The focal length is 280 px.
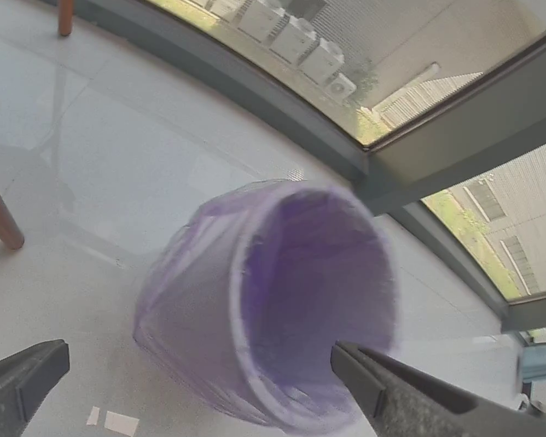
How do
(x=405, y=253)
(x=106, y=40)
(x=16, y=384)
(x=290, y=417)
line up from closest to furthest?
(x=16, y=384) < (x=290, y=417) < (x=106, y=40) < (x=405, y=253)

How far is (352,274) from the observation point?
1.135 ft

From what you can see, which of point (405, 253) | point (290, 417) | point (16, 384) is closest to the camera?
point (16, 384)

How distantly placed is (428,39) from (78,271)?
72.6 centimetres

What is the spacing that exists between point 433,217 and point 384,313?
0.75m

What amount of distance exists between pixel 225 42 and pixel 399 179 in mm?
477

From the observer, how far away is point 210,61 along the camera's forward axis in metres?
0.52

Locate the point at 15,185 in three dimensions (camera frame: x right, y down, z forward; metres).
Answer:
(-0.351, -0.045, 0.289)

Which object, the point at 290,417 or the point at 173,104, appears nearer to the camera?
the point at 290,417

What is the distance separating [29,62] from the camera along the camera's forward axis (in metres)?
0.33

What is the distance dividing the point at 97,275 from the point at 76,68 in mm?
374

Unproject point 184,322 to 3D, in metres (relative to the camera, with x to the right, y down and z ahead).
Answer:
(-0.068, 0.086, 0.217)

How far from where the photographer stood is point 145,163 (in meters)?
0.43

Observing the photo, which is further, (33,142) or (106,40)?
(106,40)

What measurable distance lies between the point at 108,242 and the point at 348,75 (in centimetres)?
57.8

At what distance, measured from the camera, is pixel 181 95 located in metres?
0.51

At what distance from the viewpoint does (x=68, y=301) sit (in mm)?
302

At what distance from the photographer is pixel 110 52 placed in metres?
0.44

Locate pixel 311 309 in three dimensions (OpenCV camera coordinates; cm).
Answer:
(5.3, 11.8, 37.6)

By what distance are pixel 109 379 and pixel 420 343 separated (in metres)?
0.84

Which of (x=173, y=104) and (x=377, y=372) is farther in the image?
(x=173, y=104)

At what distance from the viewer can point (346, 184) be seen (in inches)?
29.98

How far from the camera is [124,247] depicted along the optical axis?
14.61 inches
